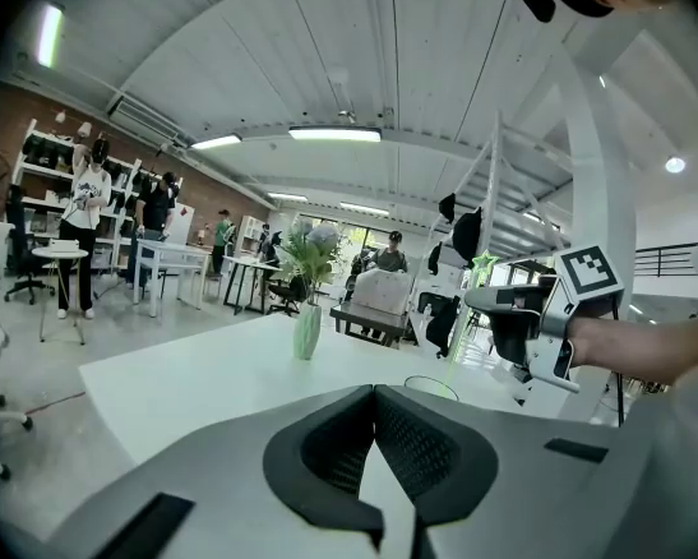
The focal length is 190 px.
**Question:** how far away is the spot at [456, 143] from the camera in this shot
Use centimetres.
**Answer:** Approx. 219.1 centimetres

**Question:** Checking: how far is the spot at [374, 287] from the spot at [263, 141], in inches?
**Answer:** Approx. 147.8 inches

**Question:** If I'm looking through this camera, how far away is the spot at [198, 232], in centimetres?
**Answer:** Approx. 431.8 centimetres

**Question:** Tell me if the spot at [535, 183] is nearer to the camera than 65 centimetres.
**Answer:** No

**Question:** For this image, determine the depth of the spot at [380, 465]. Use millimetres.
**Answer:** Approx. 186 millimetres

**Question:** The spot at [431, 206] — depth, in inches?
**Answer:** Approx. 170.4 inches

